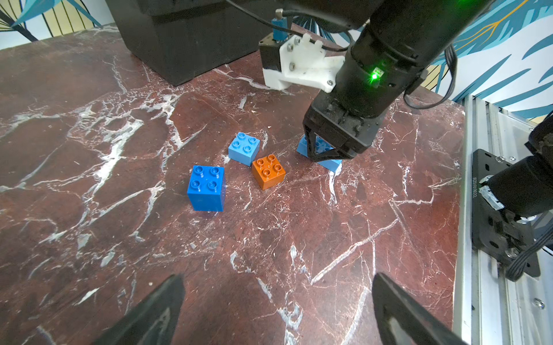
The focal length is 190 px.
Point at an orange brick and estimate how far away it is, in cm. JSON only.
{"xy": [268, 170], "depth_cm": 23.8}
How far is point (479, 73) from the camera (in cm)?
45.3
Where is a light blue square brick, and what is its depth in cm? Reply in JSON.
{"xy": [244, 147], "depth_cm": 25.1}
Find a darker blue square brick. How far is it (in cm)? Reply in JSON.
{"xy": [206, 189], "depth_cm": 19.4}
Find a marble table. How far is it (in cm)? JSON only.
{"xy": [90, 125], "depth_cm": 25.7}
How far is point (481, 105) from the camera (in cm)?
46.2
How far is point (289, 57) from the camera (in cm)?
19.9
